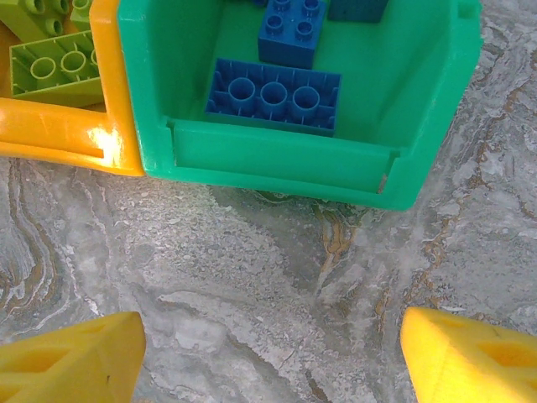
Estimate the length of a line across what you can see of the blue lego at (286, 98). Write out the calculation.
True size ≈ 6.4 cm
Opposite edges: (211, 88), (336, 105)
Apparent size = sqrt((336 - 211)^2 + (105 - 88)^2) = 126 px
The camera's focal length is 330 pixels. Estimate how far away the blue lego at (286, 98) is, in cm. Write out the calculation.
Distance = focal length * true size / apparent size = 330 * 6.4 / 126 = 16.8 cm
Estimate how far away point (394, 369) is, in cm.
15.3
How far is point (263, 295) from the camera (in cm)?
16.4
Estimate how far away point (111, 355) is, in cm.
7.7
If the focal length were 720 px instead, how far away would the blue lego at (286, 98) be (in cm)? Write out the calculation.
Distance = focal length * true size / apparent size = 720 * 6.4 / 126 = 36.6 cm
